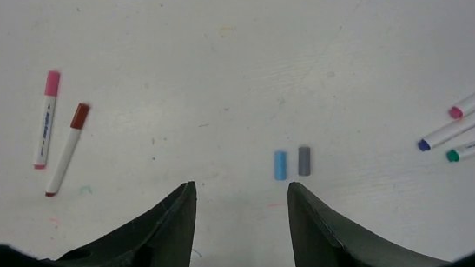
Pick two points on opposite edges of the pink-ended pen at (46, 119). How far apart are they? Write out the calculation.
Actual size ≈ 12.2 cm
Endpoints: (38, 169), (54, 71)
Apparent size = √((54 − 38)² + (169 − 71)²) = 99 px
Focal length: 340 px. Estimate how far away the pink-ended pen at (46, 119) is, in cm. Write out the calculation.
Distance from the camera = focal length × actual size / apparent size = 340 × 12.2 / 99 = 41.9 cm
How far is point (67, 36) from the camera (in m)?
0.414
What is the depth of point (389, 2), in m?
0.351
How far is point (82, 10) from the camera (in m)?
0.410
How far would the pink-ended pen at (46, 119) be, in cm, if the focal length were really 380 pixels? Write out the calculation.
Distance from the camera = focal length × actual size / apparent size = 380 × 12.2 / 99 = 46.8 cm
